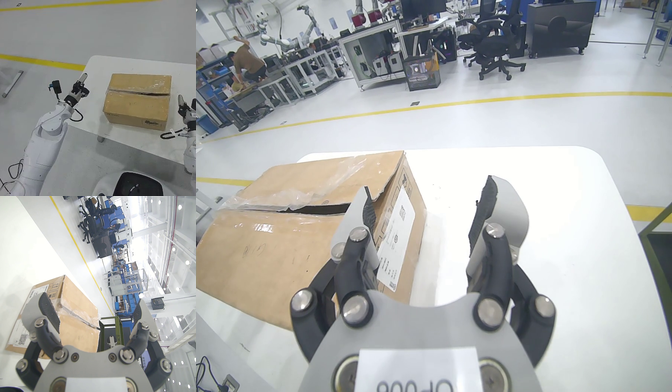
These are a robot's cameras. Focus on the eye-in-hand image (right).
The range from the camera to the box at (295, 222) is 0.2 m.
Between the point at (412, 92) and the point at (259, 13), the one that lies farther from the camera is the point at (259, 13).
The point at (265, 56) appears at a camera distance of 3.8 m.
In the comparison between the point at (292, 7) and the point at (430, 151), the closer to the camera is the point at (430, 151).
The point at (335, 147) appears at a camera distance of 2.1 m.
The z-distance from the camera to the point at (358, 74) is 3.4 m.
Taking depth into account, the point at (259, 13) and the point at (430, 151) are 6.7 m apart.
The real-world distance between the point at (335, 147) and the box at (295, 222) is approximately 2.1 m.
